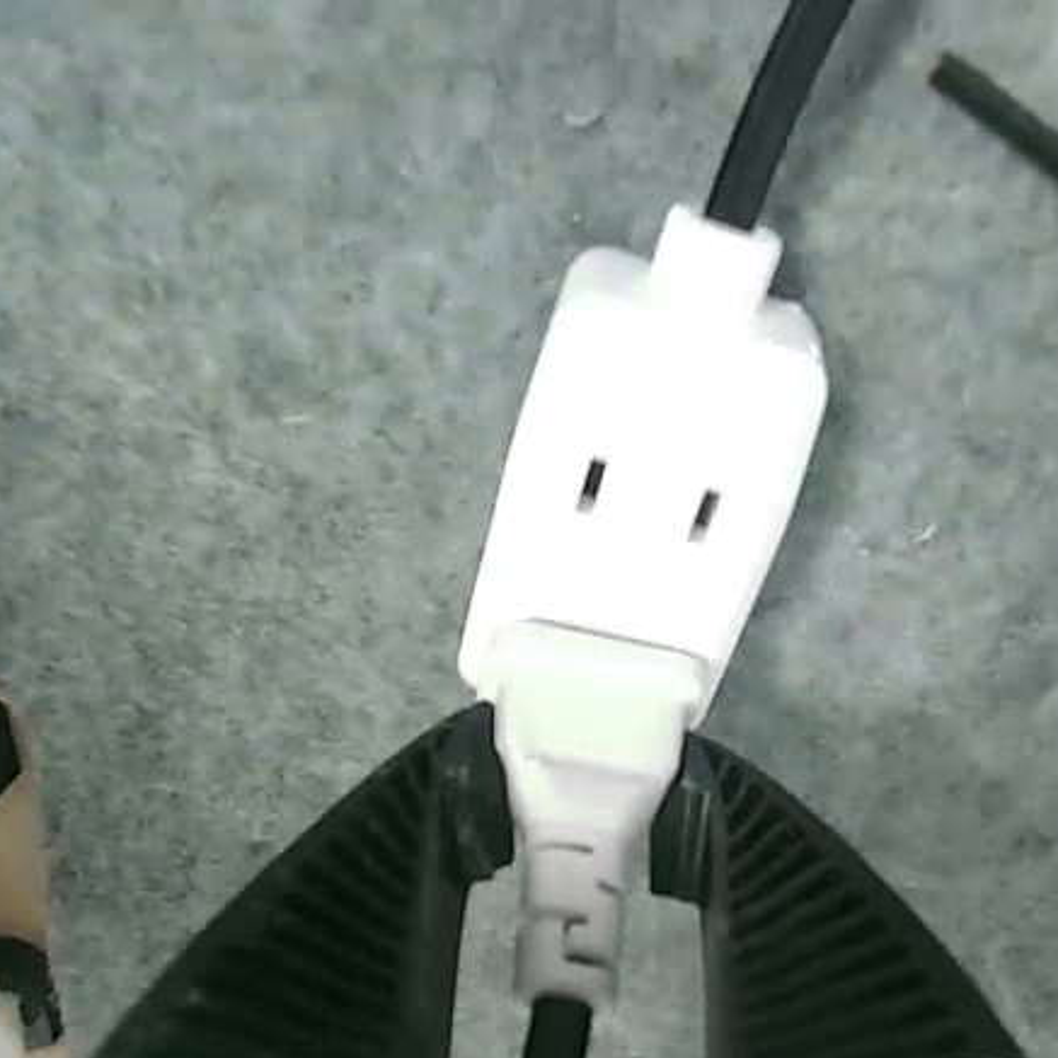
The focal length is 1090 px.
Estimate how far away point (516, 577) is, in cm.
11.6
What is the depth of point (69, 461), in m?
0.138
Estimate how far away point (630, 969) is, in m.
0.168
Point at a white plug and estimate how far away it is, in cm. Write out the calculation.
Pixel: (667, 429)
Opposite edges: (606, 635), (725, 229)
Size in the image = sqrt((725 - 606)^2 + (635 - 229)^2) = 423 px
True size: about 4.3 cm
Depth = focal length * true size / size in the image = 1090 * 4.3 / 423 = 11.1 cm
